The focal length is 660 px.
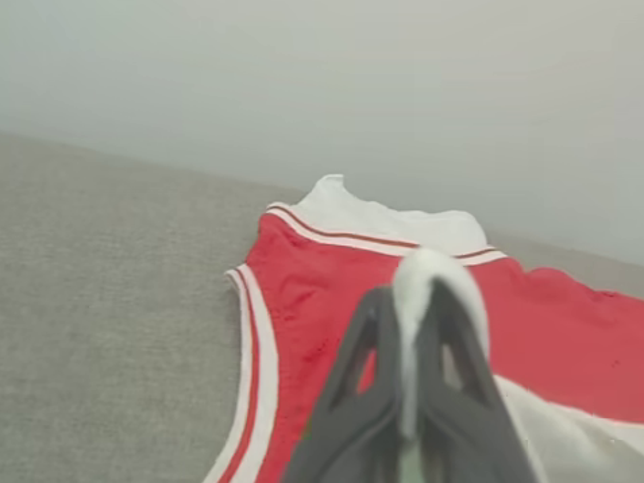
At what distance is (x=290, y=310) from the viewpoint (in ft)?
1.096

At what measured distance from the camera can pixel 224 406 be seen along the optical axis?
0.277 meters

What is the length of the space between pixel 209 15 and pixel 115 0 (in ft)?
0.243

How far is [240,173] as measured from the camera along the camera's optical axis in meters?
0.655

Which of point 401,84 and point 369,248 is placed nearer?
point 369,248

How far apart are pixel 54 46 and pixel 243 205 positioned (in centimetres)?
27.0

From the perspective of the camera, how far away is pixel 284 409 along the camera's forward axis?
0.902ft

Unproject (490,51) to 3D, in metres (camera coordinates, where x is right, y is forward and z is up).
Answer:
(0.157, 0.607, 0.179)

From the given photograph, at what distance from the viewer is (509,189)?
0.677 metres

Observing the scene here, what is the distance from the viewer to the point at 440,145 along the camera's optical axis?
650mm

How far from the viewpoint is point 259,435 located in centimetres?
26.5

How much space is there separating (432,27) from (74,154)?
1.060 feet

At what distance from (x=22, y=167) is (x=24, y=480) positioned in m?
0.229

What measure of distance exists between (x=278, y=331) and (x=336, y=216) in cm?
12.8

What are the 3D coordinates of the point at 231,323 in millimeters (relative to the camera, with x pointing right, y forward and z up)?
(-41, 324, -38)

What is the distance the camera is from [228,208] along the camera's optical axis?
0.427 m

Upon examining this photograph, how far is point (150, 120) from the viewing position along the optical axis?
2.059 ft

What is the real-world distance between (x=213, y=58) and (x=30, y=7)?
0.473ft

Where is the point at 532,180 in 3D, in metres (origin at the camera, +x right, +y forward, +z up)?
(0.220, 0.674, 0.066)
